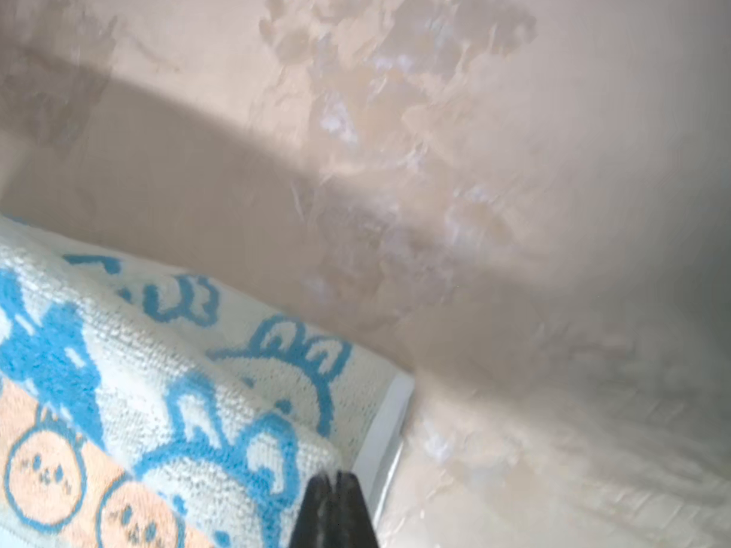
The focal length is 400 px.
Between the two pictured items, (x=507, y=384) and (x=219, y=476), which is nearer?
(x=219, y=476)

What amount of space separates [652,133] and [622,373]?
84mm

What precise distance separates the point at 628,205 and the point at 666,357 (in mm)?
53

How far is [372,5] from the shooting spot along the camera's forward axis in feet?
0.619

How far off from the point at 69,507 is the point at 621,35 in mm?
318

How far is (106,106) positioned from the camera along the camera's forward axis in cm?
21.3

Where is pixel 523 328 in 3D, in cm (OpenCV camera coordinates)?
(6.0, 2.0, 16.3)

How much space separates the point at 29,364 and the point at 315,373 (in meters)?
0.095

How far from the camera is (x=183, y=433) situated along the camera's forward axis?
3.97 inches

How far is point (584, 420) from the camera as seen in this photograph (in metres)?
0.156

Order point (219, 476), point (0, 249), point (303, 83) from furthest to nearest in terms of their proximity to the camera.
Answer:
point (303, 83), point (0, 249), point (219, 476)

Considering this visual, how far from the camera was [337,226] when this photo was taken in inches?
7.13

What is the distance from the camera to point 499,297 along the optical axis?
166 millimetres

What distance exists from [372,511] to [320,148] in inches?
5.80

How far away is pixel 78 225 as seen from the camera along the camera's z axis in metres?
0.209

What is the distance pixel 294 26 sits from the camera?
19.5 centimetres

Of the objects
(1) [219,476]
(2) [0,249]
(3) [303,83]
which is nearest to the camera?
(1) [219,476]

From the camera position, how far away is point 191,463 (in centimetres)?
10.1

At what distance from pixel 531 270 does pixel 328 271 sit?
83 millimetres

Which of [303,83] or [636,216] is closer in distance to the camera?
[636,216]

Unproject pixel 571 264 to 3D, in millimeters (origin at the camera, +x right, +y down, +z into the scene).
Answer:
(78, -4, 162)

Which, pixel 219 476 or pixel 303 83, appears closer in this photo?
pixel 219 476

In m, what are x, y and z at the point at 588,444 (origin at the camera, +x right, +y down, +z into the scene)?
(0.080, 0.058, 0.155)
